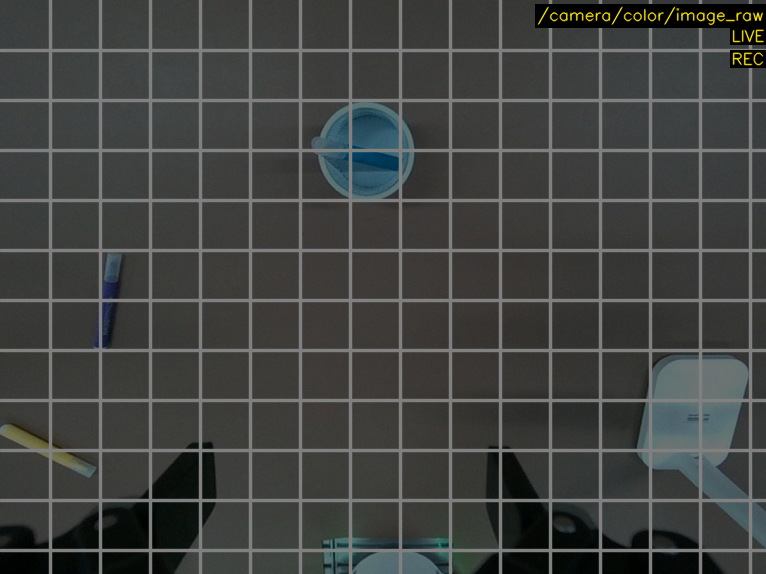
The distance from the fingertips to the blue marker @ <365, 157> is 0.356 m.
